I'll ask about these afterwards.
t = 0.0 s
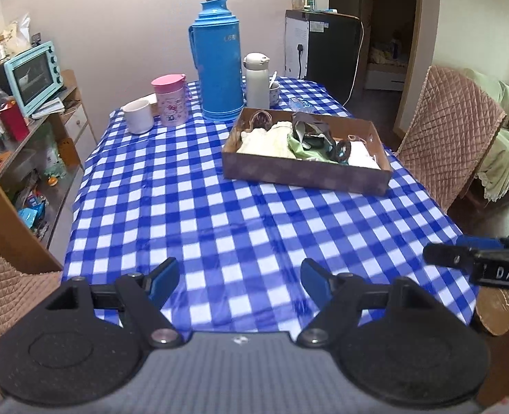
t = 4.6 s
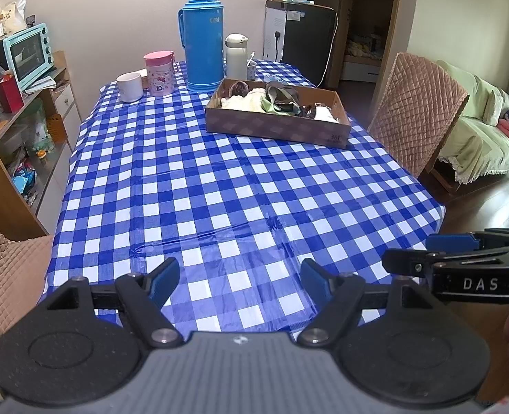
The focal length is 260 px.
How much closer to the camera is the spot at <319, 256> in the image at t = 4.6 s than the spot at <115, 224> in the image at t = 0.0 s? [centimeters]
6.1 cm

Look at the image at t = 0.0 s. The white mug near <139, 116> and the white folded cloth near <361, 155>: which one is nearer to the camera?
The white folded cloth

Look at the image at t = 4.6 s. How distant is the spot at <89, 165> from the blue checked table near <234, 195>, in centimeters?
Approx. 35.3 cm

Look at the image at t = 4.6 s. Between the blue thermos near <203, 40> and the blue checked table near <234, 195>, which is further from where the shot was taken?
The blue thermos

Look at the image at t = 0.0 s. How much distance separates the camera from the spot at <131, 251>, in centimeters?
Approx. 39.9 cm

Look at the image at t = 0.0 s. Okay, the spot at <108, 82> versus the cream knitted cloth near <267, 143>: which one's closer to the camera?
The cream knitted cloth near <267, 143>

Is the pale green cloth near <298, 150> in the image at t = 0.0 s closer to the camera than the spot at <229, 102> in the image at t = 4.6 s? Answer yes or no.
Yes

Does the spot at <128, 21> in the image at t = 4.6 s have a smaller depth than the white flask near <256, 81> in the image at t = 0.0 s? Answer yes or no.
No

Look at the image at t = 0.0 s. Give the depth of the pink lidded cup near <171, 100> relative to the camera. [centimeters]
Approx. 64.4 cm

